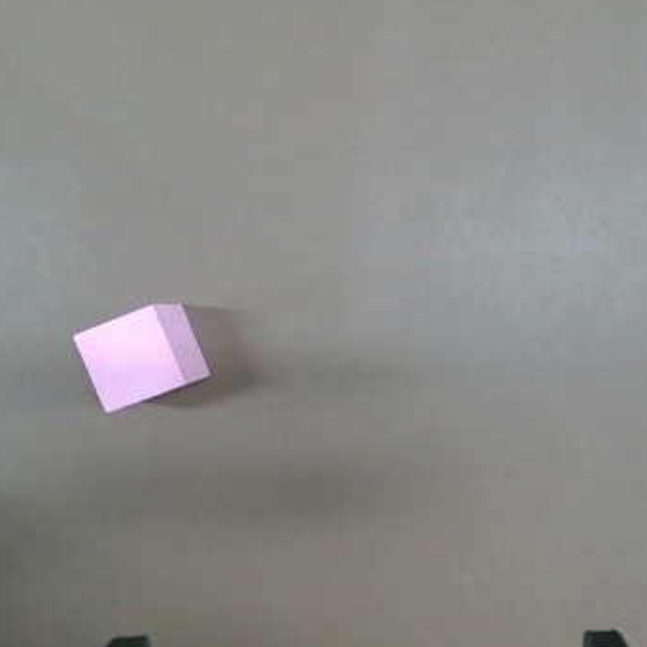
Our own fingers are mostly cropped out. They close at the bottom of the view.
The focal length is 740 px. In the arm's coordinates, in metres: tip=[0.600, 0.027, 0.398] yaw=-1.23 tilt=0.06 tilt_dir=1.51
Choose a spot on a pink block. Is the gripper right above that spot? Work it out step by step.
Pink block: pixel (142, 354)
Going straight down, the gripper lands at: (428, 404)
Gap right in the image: about -0.194 m
Gap up in the image: about 0.045 m
Image right, in the arm's axes = (cos(yaw), sin(yaw)) = (cos(-1.23), sin(-1.23)) = (0.334, -0.942)
Image up, in the arm's axes = (-sin(yaw), cos(yaw)) = (0.942, 0.334)
Move = gap right * image right + gap up * image up = -0.194 * (0.334, -0.942) + 0.045 * (0.942, 0.334) = (-0.022, 0.198) m
New position = tip + move = (0.600, 0.027) + (-0.022, 0.198) = (0.578, 0.225) m
Length of the move = sqrt((-0.022)^2 + 0.198^2) = 0.199 m
Lined up (within 0.02 m)? 0.199 >= 0.02, so no
